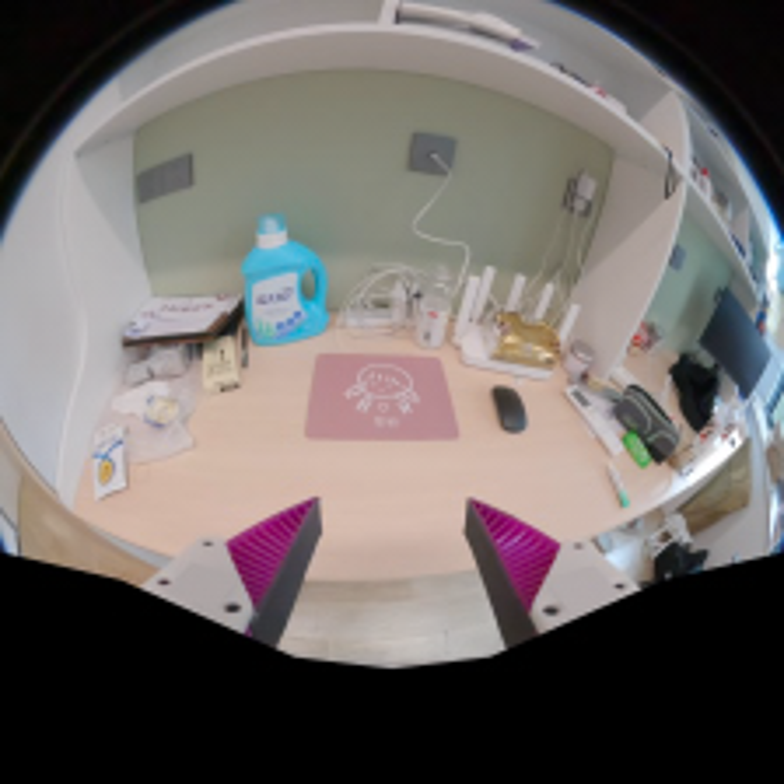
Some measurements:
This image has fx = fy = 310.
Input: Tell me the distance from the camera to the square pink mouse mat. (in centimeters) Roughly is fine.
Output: 56
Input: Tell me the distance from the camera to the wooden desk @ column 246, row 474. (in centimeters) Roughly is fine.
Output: 42
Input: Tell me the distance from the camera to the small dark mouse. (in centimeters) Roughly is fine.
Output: 54
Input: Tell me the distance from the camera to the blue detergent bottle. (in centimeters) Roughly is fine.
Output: 54
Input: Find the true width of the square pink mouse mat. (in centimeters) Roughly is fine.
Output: 26
